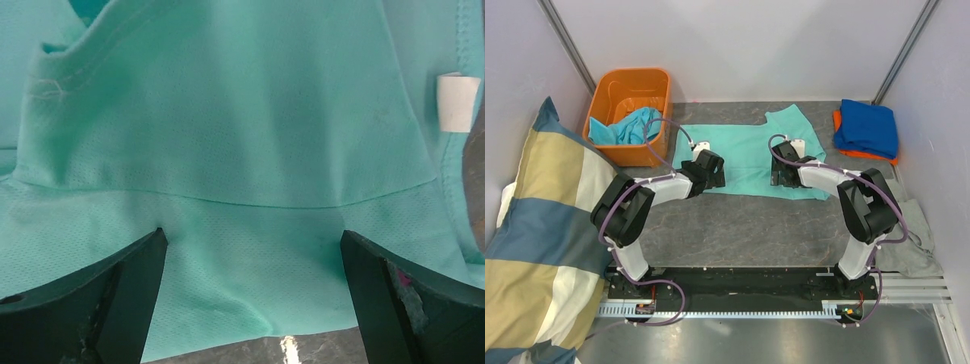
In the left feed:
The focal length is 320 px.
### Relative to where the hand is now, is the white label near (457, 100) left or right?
right

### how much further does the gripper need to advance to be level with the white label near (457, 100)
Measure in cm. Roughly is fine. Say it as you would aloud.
five centimetres

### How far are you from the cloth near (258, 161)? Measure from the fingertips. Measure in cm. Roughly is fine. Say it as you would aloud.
four centimetres

